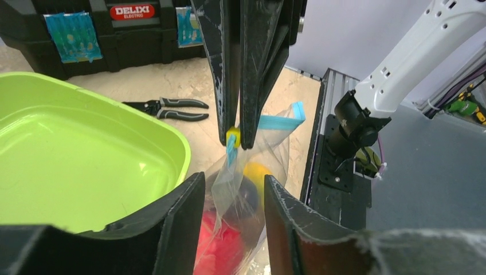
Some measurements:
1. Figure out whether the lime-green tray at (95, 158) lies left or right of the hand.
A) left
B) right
A
